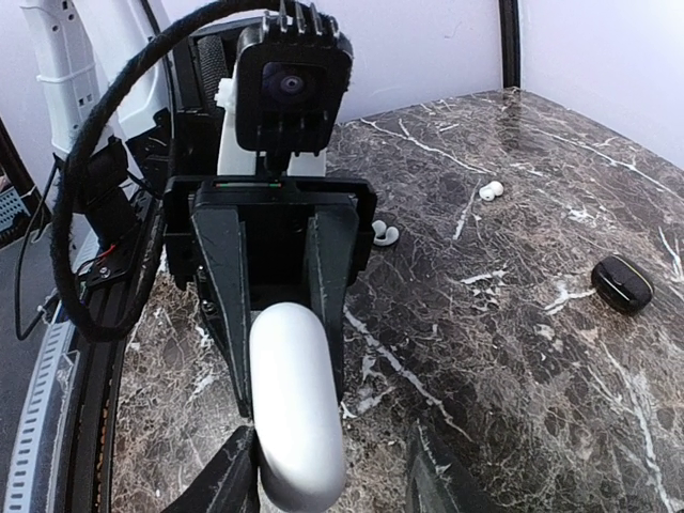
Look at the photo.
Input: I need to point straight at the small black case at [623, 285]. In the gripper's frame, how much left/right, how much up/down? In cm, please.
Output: 21.6 centimeters to the right, 2.3 centimeters down.
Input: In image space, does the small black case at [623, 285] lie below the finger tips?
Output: No.
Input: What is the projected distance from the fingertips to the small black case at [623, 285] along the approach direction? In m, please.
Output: 0.121 meters.
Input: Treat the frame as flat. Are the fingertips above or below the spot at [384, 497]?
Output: Above.
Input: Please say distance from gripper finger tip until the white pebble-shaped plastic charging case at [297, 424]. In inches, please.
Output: 0.6 inches.
